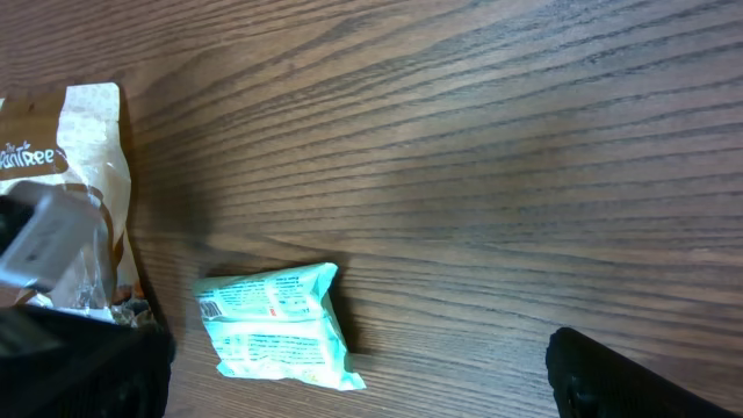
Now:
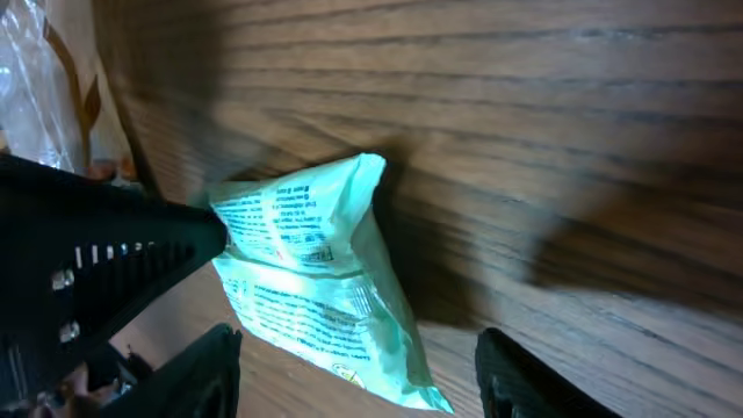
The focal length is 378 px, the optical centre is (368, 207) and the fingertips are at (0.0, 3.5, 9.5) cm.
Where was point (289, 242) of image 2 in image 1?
[284, 304]
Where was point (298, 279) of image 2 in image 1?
[284, 325]
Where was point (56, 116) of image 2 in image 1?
[96, 261]
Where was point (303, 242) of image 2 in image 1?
[293, 304]
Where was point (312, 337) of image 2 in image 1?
[290, 357]
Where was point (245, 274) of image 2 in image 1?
[240, 329]
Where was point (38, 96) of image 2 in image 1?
[85, 251]
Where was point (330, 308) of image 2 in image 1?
[303, 338]
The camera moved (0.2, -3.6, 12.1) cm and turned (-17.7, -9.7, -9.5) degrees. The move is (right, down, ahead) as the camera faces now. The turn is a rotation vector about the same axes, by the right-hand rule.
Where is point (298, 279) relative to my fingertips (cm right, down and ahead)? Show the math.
Match in image 1: (284, 325)
Lens distortion: small
Without the rotation = (284, 325) rotated by (17.7, 9.7, 9.5) degrees = (344, 194)
Disparity in y = 194 - 279 = -85 px
Pixels from centre = 194 - 207 = -13 px
Depth = (focal length * move down - pixels from centre * move ahead) / disparity = (378 * (-3.6) - (-13) * 12.1) / (-85) = (-1360.8 - (-157.3)) / (-85) = -1203.5 / (-85) = 14.2 cm
Right of the camera = (x - centre x) * depth / focal length = (298 - 368) * 14.2 / 378 = -2.6 cm
Down from the camera = (y - centre y) * depth / focal length = (279 - 207) * 14.2 / 378 = 2.7 cm
Offset = (right, down, depth) - fingertips = (-2.6, 2.7, 14.2) - (0.0, 3.5, 9.5) = (-2.6, -0.8, 4.7) cm
Would the fingertips close on that exact spot? no
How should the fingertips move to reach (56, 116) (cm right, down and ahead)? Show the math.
Match in image 1: (96, 261)
Lens distortion: small
Without the rotation = (96, 261) rotated by (17.7, 9.7, 9.5) degrees = (184, 107)
Disparity in x = 184 - 56 = 128 px
Pixels from centre = 184 - 368 = -184 px
Depth = (focal length * move right - pixels from centre * move ahead) / disparity = (378 * 0.2 - (-184) * 12.1) / 128 = (75.6 - (-2226.4)) / 128 = 2302 / 128 = 18.0 cm
Right of the camera: about -15.1 cm
Down from the camera: about -4.4 cm
Offset = (right, down, depth) - fingertips = (-15.1, -4.4, 18.0) - (0.0, 3.5, 9.5) = (-15.1, -7.9, 8.5) cm
Would the fingertips close on that exact spot? no
